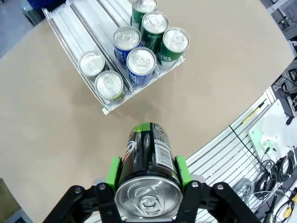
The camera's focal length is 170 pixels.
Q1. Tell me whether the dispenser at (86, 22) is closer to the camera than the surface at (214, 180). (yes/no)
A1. Yes

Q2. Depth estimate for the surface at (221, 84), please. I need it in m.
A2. 0.447 meters

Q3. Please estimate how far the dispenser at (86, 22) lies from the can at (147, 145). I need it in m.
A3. 0.429 meters

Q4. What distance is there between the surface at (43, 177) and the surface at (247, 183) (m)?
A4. 0.759 meters

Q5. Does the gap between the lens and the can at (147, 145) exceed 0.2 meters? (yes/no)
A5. No

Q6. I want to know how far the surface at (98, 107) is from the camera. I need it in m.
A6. 0.414 meters

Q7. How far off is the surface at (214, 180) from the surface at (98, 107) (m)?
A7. 0.500 meters

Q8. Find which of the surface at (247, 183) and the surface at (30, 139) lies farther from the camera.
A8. The surface at (247, 183)

